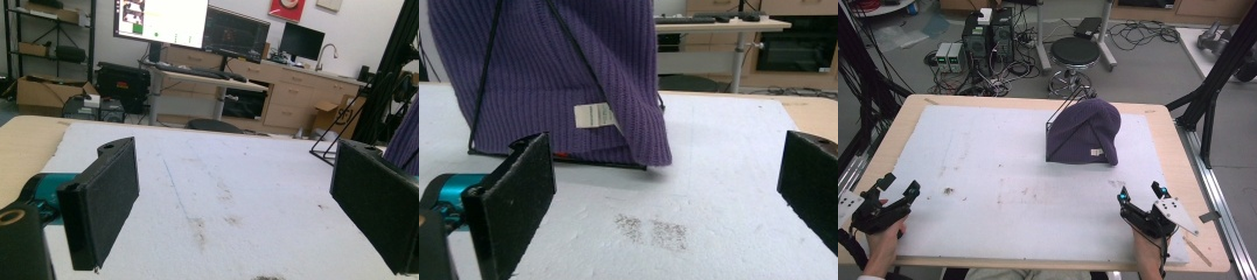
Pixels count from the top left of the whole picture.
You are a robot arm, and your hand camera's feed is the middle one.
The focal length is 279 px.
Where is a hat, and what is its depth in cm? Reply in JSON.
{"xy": [552, 72], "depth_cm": 24.6}
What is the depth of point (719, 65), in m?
1.955
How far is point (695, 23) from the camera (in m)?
1.468
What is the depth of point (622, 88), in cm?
22.4
